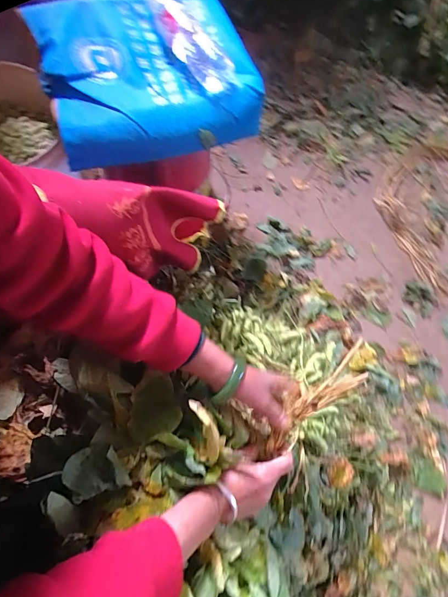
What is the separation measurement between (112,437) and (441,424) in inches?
29.80

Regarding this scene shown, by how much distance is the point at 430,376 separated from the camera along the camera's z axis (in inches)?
33.59

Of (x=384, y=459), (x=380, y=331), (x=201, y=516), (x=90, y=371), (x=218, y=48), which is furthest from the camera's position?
(x=380, y=331)

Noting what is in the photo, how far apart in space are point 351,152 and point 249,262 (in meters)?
0.521

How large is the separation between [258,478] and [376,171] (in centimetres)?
98.0

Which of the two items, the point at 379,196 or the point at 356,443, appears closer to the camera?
the point at 356,443

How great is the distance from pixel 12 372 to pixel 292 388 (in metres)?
0.377

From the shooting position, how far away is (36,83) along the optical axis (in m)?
0.641

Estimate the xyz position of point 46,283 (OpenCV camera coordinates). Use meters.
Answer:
(-0.177, -0.015, 0.349)

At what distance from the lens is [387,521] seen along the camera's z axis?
0.738m

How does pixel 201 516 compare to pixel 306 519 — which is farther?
pixel 306 519

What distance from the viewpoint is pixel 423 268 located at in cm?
94.9

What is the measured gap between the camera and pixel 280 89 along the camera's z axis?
3.625ft

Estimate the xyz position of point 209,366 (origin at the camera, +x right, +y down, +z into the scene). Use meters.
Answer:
(-0.018, 0.081, 0.418)

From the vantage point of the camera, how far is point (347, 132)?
107.8cm

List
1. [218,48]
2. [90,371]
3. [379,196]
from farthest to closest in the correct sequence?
[379,196] > [218,48] > [90,371]

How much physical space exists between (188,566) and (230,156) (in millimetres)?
934

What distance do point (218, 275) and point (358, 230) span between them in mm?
439

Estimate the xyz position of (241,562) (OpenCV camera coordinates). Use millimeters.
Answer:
(22, 326, 440)

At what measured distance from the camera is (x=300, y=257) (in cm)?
93.4

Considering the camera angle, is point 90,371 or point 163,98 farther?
point 163,98

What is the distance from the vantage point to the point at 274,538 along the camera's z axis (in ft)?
1.598

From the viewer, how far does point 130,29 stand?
57.0 centimetres
